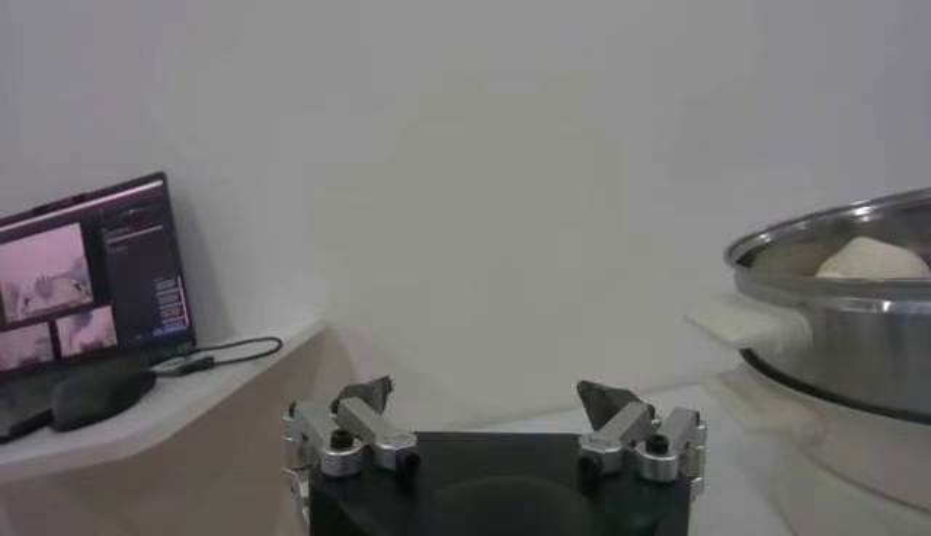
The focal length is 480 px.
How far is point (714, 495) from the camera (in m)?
0.420
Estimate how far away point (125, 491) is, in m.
0.780
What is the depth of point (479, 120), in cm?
62.8
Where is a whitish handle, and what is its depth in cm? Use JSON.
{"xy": [745, 322], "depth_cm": 29.9}
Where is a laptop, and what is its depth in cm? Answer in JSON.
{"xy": [95, 313], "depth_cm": 69.8}
